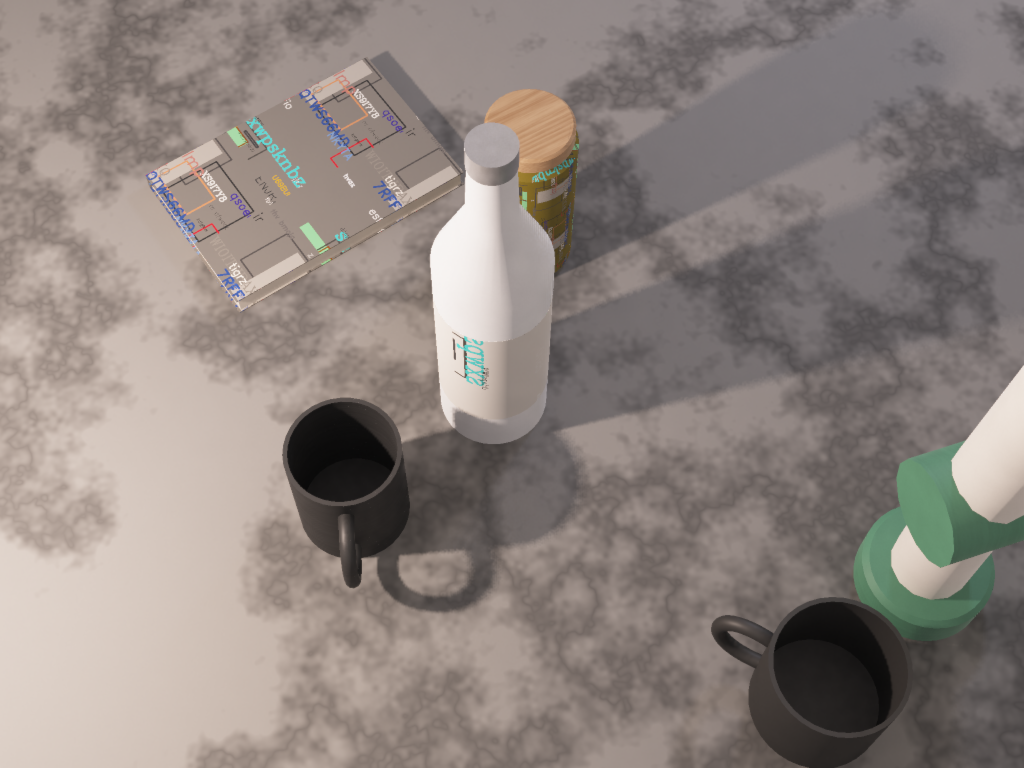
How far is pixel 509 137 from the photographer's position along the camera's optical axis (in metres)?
0.799

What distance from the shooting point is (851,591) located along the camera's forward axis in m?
0.998

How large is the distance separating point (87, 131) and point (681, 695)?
0.636 meters

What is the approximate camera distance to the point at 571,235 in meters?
1.096

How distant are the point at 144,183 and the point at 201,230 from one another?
7.7 cm

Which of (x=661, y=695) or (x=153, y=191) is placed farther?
(x=153, y=191)

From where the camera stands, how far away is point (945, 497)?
835mm

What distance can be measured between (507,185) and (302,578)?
33.6 cm

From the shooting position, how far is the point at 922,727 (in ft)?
3.138

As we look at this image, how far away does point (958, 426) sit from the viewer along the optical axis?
105.6 cm

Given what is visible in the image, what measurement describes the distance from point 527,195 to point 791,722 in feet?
1.262

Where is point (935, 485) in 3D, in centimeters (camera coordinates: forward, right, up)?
(83.9, 24.1, -5.8)

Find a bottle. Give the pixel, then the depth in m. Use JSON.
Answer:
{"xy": [492, 298], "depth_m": 0.875}

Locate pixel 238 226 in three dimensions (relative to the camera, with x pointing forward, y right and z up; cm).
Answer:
(111.0, -20.6, 11.8)

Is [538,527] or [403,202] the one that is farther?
[403,202]

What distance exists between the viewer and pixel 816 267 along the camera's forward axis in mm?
1116

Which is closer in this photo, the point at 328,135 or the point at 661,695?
the point at 661,695

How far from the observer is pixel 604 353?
3.546 ft

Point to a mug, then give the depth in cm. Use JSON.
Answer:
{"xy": [823, 679], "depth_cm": 96.6}
